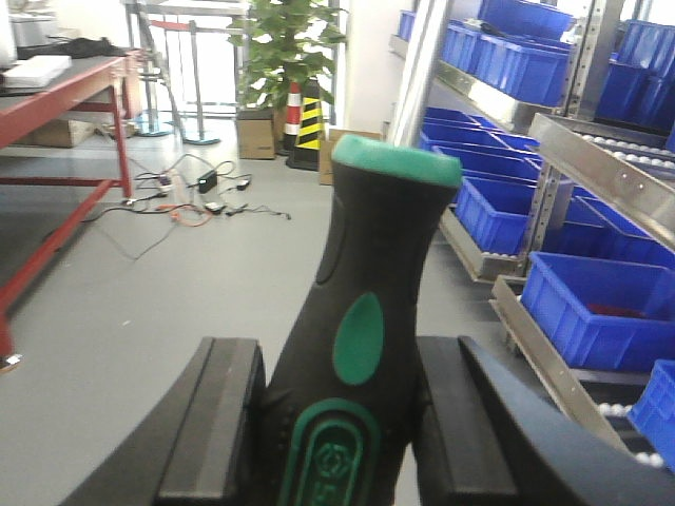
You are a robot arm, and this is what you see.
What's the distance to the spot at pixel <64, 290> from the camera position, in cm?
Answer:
215.3 cm.
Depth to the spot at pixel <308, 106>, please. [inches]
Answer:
134.6 in.
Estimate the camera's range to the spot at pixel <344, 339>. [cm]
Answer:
9.4 cm.
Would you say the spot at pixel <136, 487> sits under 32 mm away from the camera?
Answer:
No.
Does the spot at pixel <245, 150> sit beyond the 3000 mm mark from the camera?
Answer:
Yes.
